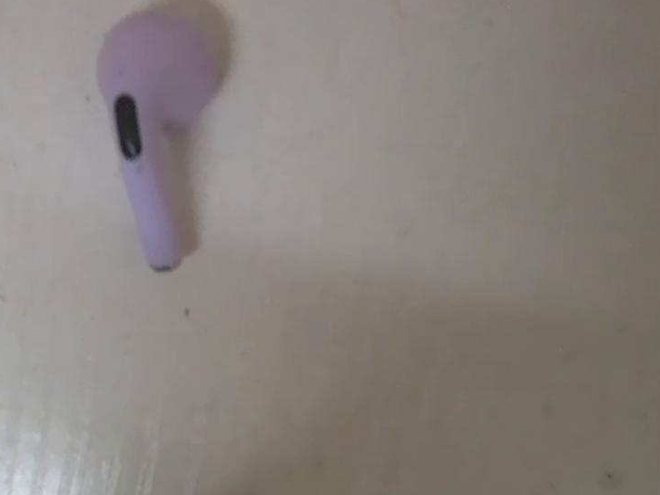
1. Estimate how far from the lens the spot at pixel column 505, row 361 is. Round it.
approx. 10 centimetres
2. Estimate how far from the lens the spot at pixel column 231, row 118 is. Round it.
approx. 9 centimetres
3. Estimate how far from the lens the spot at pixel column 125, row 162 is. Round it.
approx. 8 centimetres
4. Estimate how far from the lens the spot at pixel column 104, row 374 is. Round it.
approx. 9 centimetres
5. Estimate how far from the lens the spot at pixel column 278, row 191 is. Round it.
approx. 9 centimetres
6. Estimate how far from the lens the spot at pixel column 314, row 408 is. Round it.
approx. 10 centimetres
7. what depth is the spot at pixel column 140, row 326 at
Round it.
approx. 9 centimetres
